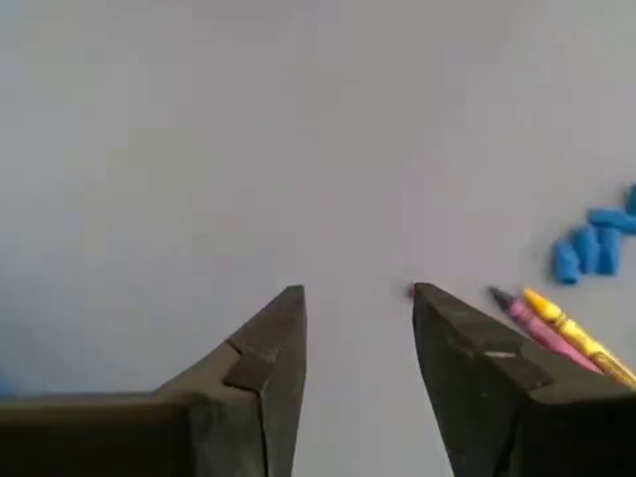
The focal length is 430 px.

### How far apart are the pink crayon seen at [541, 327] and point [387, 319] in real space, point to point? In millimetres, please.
76 millimetres

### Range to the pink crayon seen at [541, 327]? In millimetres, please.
212 millimetres

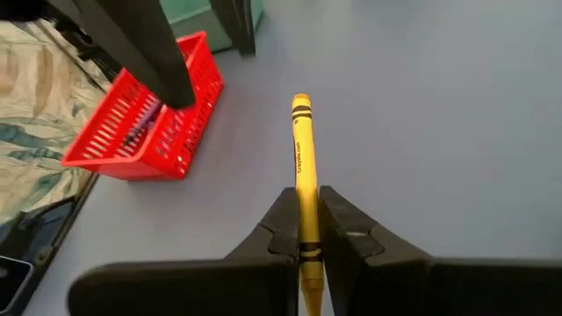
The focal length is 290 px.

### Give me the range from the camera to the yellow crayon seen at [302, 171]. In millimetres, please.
110 millimetres

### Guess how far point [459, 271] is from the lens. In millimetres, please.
35 millimetres

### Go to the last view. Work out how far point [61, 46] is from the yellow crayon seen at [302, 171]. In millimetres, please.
1988 millimetres

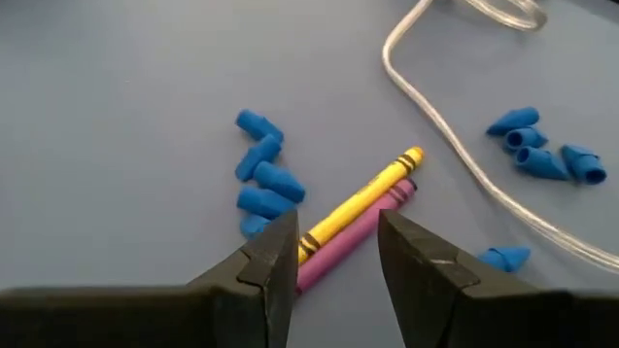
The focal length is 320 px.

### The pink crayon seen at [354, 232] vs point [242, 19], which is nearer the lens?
the pink crayon seen at [354, 232]

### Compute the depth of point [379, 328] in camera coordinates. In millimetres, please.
114 millimetres

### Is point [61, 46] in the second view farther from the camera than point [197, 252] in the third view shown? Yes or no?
yes

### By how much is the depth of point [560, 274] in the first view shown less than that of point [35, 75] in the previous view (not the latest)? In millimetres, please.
1260 millimetres

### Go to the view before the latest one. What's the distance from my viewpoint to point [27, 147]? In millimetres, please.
1539 millimetres

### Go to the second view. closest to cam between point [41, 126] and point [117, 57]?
point [117, 57]

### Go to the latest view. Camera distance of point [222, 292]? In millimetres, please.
36 millimetres

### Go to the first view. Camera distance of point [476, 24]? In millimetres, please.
256 millimetres

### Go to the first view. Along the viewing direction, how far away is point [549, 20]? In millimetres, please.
262 millimetres

